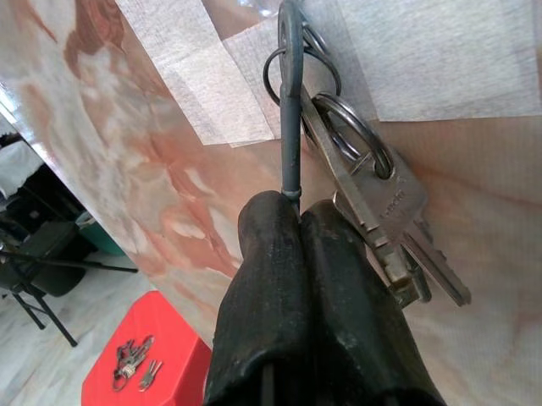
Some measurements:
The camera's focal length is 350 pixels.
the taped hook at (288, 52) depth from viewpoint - 7.9 cm
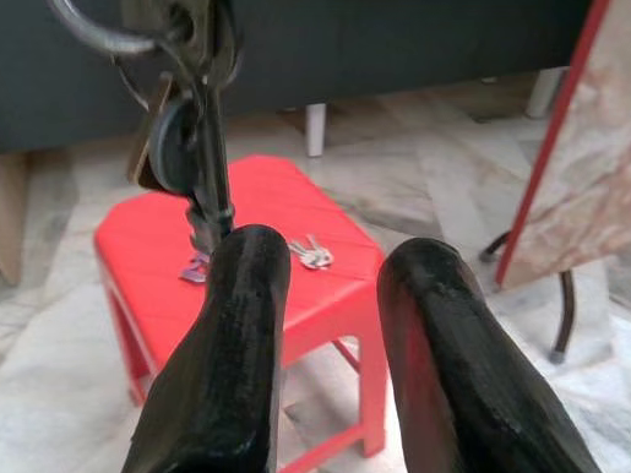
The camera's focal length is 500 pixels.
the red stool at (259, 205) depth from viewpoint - 59.0 cm
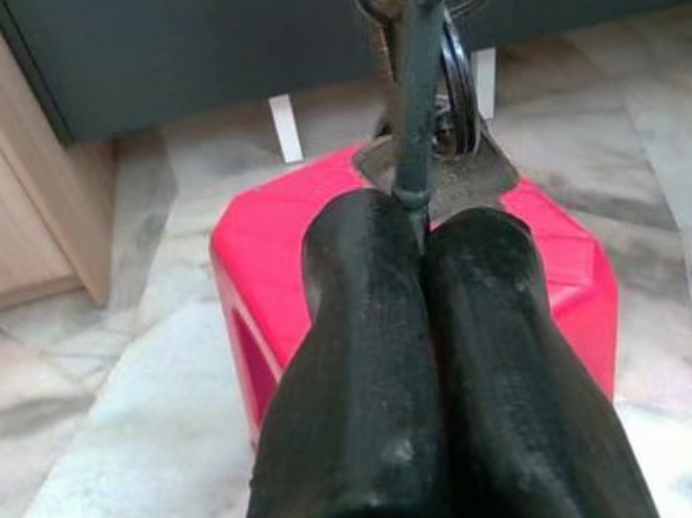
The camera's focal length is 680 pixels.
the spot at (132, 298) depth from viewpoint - 115.0 cm
